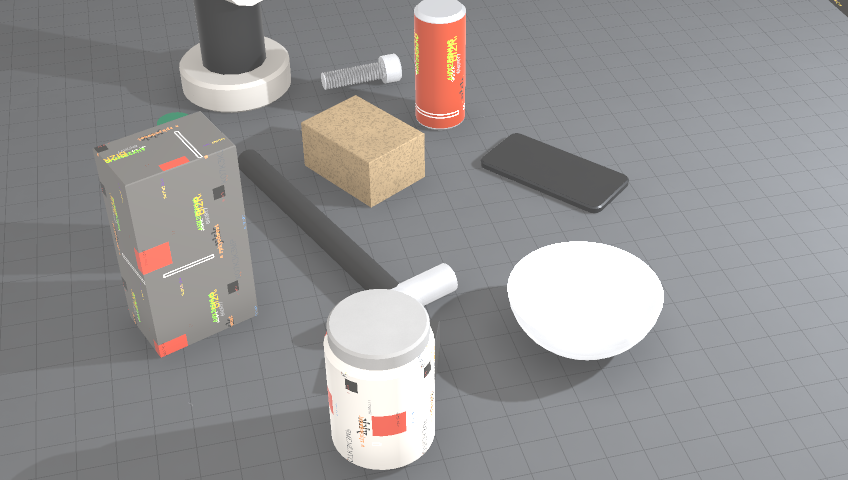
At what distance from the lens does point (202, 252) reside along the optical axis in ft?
3.139

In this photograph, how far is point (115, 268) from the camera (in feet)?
3.556

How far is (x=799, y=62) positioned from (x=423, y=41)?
46.5 centimetres

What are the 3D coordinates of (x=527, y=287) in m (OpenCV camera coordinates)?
(0.089, 0.041, 1.018)

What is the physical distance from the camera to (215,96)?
127.4cm

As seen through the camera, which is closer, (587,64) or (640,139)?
(640,139)

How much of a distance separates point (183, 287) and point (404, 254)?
223 mm

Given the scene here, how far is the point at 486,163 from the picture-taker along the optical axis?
3.920 ft

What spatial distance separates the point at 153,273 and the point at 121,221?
4.8 cm

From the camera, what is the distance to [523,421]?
0.931m

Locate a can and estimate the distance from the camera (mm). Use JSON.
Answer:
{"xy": [440, 63], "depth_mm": 1202}

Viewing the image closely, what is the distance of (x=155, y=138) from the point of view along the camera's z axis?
92.9 cm

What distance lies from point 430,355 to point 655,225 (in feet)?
1.198

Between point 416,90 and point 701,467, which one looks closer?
point 701,467

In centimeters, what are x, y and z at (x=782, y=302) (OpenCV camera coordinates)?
(31.6, 5.5, 103.7)

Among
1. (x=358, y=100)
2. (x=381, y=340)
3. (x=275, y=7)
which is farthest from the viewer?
(x=275, y=7)

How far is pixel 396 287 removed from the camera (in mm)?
1018

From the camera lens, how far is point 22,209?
45.52 inches
